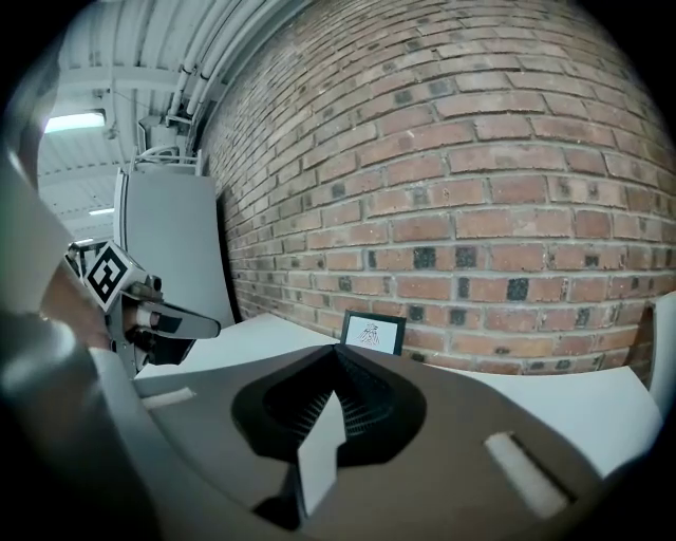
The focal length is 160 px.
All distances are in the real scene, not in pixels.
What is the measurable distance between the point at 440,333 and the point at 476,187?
0.29 metres

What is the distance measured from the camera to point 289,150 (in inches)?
17.35

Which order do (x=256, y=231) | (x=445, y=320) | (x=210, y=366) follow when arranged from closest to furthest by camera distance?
1. (x=445, y=320)
2. (x=210, y=366)
3. (x=256, y=231)

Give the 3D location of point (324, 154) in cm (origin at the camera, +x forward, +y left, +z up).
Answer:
(37.0, 3.0, 30.3)

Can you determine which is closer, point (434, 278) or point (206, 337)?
point (206, 337)

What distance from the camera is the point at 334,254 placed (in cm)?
41.1

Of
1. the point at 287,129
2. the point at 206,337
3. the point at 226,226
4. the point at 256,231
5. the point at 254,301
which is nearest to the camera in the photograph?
the point at 206,337

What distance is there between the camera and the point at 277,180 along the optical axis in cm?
49.9

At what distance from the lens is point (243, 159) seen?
634 mm

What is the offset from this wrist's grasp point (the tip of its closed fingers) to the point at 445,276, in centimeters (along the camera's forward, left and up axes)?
(16.2, -21.4, 3.8)

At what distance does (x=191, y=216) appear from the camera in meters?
0.65

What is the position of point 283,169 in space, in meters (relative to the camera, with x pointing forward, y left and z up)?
(0.472, 0.177, 0.334)

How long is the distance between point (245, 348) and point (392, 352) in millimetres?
414

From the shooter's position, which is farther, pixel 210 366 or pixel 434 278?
pixel 210 366

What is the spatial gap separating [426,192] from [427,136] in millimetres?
116

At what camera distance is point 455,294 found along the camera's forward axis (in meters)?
0.26

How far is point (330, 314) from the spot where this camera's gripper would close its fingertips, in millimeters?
362

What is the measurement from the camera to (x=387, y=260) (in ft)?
1.09

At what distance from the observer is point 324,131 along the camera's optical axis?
35.5cm

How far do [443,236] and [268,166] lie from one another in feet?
2.02

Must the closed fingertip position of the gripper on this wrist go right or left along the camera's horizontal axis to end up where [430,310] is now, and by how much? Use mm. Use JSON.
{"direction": "right", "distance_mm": 200}

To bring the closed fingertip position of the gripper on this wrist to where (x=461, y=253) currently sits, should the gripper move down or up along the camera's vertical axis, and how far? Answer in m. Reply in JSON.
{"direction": "up", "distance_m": 0.081}

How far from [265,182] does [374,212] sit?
0.47 metres

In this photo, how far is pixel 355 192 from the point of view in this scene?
0.34 meters

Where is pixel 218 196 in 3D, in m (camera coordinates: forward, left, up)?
(0.910, 0.828, 0.510)

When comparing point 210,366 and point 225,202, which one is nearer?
point 210,366

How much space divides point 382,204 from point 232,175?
882 millimetres
